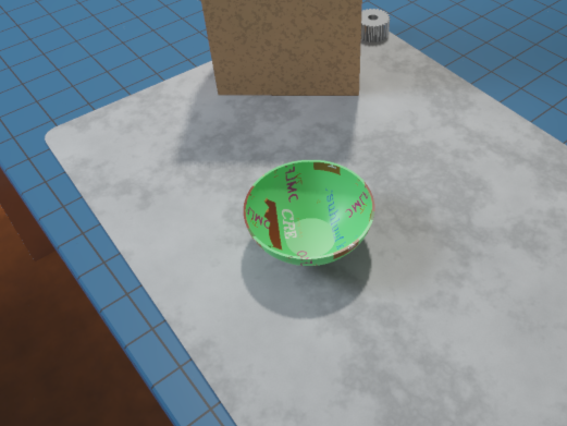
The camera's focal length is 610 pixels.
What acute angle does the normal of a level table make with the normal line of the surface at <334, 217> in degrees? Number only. 40
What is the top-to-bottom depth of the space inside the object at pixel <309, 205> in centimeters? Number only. 4
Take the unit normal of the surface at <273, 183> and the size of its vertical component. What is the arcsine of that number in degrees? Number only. 24
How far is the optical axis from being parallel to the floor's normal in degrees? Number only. 41
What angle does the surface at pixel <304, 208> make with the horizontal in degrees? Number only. 40
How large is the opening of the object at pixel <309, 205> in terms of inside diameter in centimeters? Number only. 10
